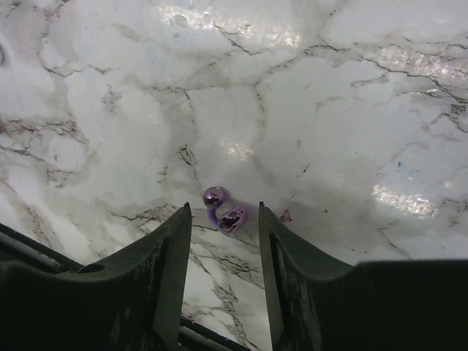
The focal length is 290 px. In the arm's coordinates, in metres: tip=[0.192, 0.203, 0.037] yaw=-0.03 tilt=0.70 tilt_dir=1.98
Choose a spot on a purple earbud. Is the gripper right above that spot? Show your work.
Purple earbud: pixel (232, 219)
Going straight down, the gripper lands at: (238, 201)
Gap right in the image ≈ -0.001 m
Gap up in the image ≈ -0.008 m
Image right, in the arm's axes = (cos(yaw), sin(yaw)) = (cos(-0.03), sin(-0.03)) = (1.000, -0.030)
Image up, in the arm's axes = (-sin(yaw), cos(yaw)) = (0.030, 1.000)
Move = gap right × image right + gap up × image up = -0.001 × (1.000, -0.030) + (-0.008) × (0.030, 1.000) = (-0.001, -0.008) m
Target = tip + move = (0.192, 0.203) + (-0.001, -0.008) = (0.191, 0.195) m
Distance to move = √((-0.001)² + (-0.008)²) = 0.008 m
Lined up (within 0.02 m)? 0.008 < 0.02, so yes
